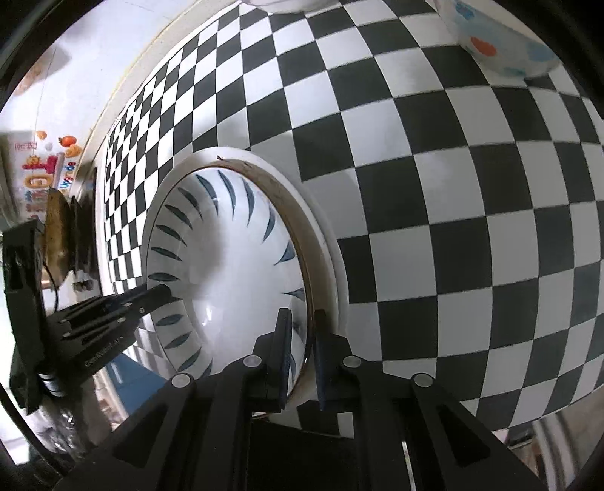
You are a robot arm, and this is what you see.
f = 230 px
(1) I need to know which is nearer the camera, pixel (124, 264) or pixel (399, 75).
Solution: Pixel (399, 75).
(2) how about pixel (238, 102), is it farther than 12 cm from the camera
Solution: Yes.
(3) What's the range from the camera to pixel (416, 251)? No need to be exact.
Solution: 12 cm.
(4) Compute the depth of pixel (188, 173) in camera coordinates. No need to be exact.
Solution: 15 cm.
(5) What's the depth of pixel (214, 160) in this frame? No need to be exact.
Solution: 14 cm.
(6) Depth of pixel (480, 308) from the viewer? No need to be exact.
Solution: 10 cm.
(7) What's the distance between pixel (480, 308) and pixel (238, 102)? No need to be exact.
Solution: 24 cm.
(8) Can you estimate how far pixel (214, 160) is from pixel (416, 251)? No need to be exact.
Solution: 14 cm.
